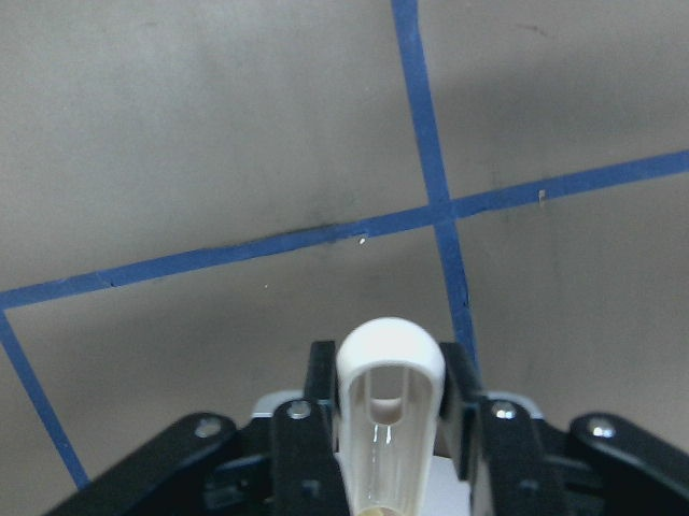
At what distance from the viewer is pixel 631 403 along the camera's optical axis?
0.27 m

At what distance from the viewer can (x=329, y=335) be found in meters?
0.25

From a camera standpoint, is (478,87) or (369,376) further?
(478,87)

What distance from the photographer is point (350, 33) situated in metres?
0.21

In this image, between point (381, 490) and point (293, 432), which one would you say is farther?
point (381, 490)

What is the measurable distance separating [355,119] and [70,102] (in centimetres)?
12.6

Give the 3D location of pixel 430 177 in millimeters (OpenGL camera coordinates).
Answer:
(37, 36, -227)

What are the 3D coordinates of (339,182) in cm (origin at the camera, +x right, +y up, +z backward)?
(-0.4, 3.4, -22.8)

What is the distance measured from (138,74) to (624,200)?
8.86 inches

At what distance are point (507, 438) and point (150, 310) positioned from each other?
0.670 feet

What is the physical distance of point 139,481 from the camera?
85 millimetres

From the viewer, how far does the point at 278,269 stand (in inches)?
9.55

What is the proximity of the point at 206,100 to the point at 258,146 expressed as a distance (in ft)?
0.10

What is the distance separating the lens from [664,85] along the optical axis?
213mm

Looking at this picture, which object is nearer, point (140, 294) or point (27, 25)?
point (27, 25)

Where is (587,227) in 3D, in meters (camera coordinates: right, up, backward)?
(0.112, 0.013, -0.234)

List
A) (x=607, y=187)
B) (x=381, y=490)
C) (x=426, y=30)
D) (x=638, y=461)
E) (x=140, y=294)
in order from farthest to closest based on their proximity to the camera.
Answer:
1. (x=140, y=294)
2. (x=607, y=187)
3. (x=426, y=30)
4. (x=381, y=490)
5. (x=638, y=461)

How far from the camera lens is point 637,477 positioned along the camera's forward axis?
92 millimetres

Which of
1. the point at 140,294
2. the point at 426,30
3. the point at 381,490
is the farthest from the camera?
the point at 140,294

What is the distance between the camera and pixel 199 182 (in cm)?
23.0

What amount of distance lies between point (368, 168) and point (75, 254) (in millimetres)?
148

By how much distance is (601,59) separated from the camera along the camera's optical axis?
0.688 ft

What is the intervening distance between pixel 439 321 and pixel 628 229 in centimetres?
9.8
